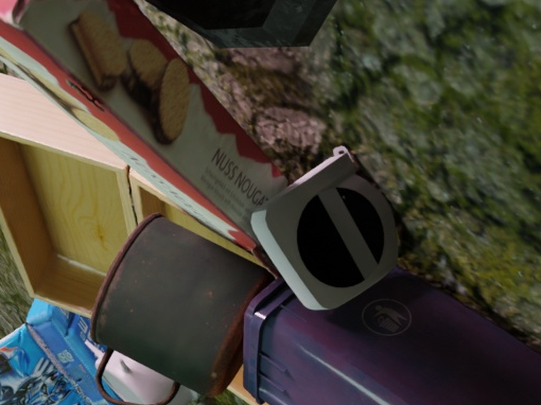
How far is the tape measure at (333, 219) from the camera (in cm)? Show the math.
Edges: (291, 184), (371, 287)
Actual size ≈ 6.4 cm
Apparent size = √((371 - 291)² + (287 - 184)²) = 130 px
Focal length ≈ 970 px
Distance from the camera = focal length · actual size / apparent size = 970 · 6.4 / 130 = 47.8 cm
